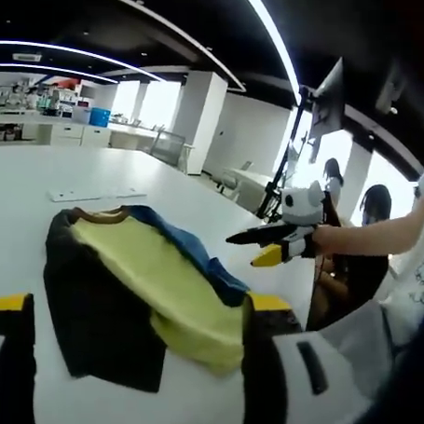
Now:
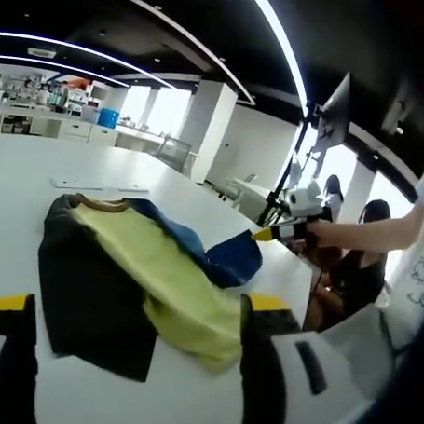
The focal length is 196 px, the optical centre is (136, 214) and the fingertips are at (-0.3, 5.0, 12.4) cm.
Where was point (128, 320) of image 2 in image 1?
[137, 336]
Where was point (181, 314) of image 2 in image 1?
[186, 327]
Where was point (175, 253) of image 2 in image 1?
[178, 262]
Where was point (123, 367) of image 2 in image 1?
[137, 382]
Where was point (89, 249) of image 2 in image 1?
[92, 269]
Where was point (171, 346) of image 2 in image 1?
[180, 356]
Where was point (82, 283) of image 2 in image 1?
[89, 305]
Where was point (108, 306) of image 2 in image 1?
[117, 324]
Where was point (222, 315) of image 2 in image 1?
[225, 322]
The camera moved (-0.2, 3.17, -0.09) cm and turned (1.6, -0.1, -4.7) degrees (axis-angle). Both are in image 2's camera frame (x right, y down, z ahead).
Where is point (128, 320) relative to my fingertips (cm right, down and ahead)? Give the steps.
Same point in image 1: (137, 336)
Lens distortion: too large to triangulate
Estimated depth ≈ 20.1 cm
Right of the camera ≈ -1.0 cm
Down from the camera ≈ 12.1 cm
From the fingertips = (right, down, depth) − fingertips = (-1.0, 12.1, 20.1) − (-0.3, 5.0, 12.4) = (-0.7, 7.1, 7.7) cm
If I closed now, would that point be between the fingertips? no
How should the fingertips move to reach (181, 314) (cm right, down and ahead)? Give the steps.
Same point in image 1: (186, 327)
Lens distortion: too large to triangulate
Estimated depth ≈ 19.6 cm
Right of the camera ≈ 5.0 cm
Down from the camera ≈ 11.3 cm
From the fingertips = (right, down, depth) − fingertips = (5.0, 11.3, 19.6) − (-0.3, 5.0, 12.4) = (5.3, 6.3, 7.2) cm
If I closed now, would that point be between the fingertips? no
